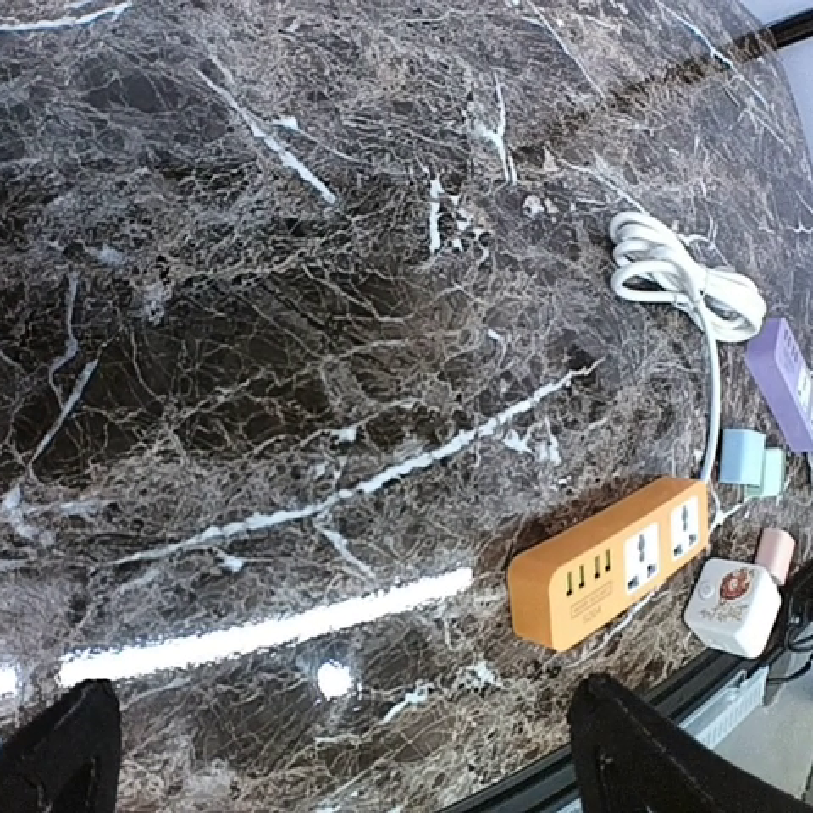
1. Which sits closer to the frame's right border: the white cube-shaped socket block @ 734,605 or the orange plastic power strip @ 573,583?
the white cube-shaped socket block
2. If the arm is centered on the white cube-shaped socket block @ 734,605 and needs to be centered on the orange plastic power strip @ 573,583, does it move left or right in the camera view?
left
